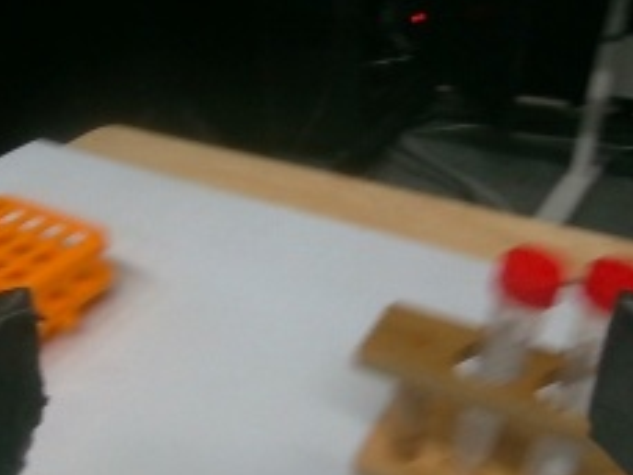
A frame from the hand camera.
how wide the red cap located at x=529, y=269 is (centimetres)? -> ~1.8 cm.
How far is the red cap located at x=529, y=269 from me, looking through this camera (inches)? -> ~7.3 in.
